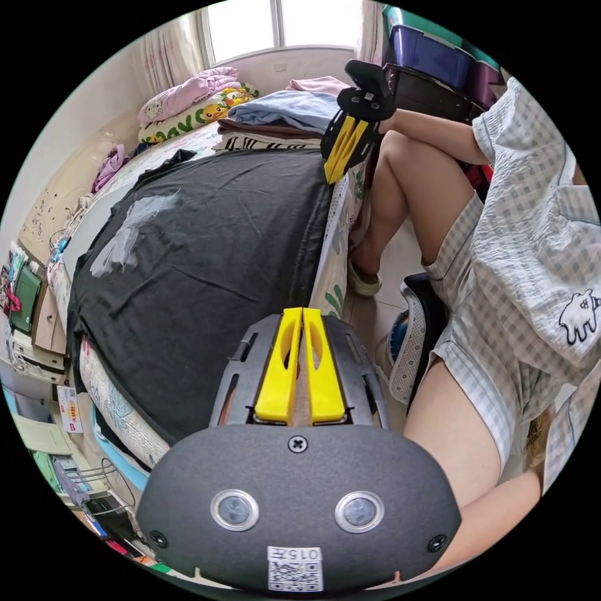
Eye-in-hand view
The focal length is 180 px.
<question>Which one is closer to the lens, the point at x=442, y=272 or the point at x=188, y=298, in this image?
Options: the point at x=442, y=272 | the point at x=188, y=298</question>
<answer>the point at x=188, y=298</answer>
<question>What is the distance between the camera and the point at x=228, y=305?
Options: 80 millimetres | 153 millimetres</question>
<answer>153 millimetres</answer>
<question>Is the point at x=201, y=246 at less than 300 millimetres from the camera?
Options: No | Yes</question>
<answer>Yes</answer>
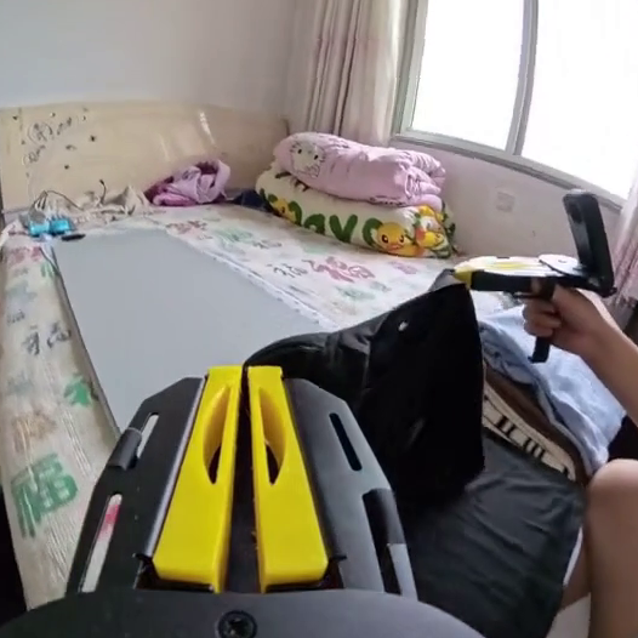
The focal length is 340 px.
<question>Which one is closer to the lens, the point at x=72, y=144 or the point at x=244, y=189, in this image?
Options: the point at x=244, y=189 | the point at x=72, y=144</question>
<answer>the point at x=72, y=144</answer>
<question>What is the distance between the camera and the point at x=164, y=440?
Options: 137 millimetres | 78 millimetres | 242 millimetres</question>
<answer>78 millimetres</answer>
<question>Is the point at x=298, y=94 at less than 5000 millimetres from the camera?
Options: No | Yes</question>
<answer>Yes</answer>
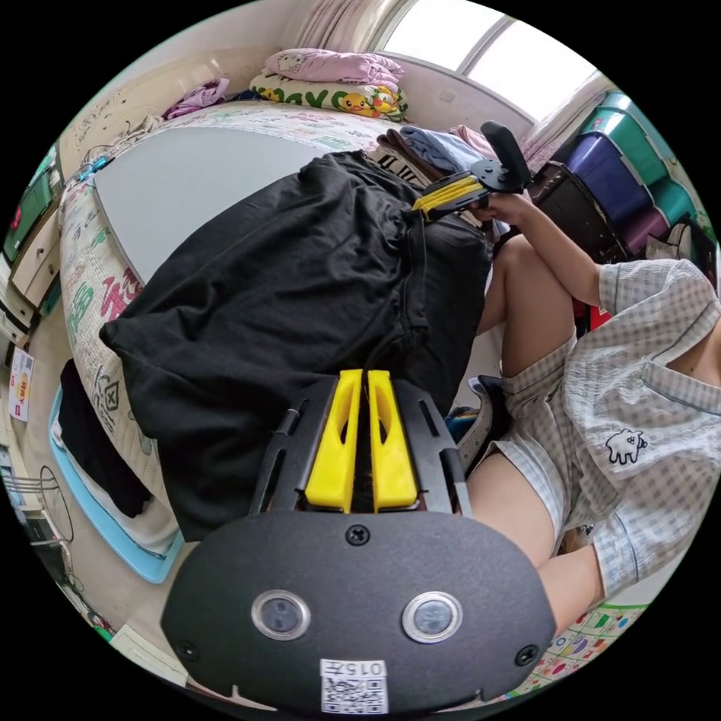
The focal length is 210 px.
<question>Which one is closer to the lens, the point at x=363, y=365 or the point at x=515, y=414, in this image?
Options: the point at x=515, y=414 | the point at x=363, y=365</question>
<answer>the point at x=363, y=365</answer>
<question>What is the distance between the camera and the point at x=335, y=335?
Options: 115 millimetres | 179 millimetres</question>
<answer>179 millimetres</answer>
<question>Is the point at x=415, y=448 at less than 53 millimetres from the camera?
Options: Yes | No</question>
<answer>No</answer>
